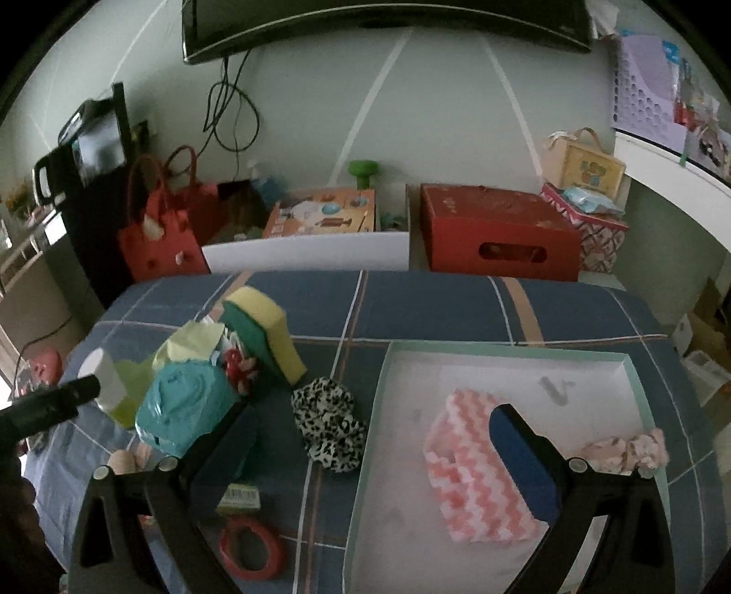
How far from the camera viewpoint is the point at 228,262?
50.0cm

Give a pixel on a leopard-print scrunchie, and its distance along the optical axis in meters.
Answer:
(329, 422), 0.208 meters

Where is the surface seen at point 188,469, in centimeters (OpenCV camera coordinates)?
(-5.2, 4.2, 6.0)

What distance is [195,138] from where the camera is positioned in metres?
0.570

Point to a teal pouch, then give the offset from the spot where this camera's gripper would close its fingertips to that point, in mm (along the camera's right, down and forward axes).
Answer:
(182,411), offset (-139, 30, 38)

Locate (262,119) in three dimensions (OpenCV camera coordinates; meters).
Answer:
(-0.284, -0.533, 0.559)

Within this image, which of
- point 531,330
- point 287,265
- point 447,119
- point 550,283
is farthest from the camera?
point 447,119

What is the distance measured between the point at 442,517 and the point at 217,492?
0.587 feet

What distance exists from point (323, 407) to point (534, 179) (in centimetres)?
76.8

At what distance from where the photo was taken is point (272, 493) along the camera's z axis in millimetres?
197

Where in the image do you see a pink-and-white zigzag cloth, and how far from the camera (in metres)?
(462, 462), 0.182 metres

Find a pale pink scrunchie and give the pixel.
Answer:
(628, 449)

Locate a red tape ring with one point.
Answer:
(251, 551)

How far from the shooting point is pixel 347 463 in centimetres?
20.1

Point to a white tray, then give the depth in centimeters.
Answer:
[386, 379], 26.8 centimeters

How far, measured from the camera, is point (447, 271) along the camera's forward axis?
503 millimetres

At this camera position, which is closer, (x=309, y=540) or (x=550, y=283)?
(x=309, y=540)

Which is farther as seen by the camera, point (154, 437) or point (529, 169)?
point (529, 169)

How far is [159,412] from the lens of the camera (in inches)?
6.46

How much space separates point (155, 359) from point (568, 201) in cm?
84.5

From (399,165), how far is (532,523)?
73.9 centimetres

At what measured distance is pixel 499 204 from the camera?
532 millimetres

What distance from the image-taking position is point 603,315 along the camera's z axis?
0.320 m
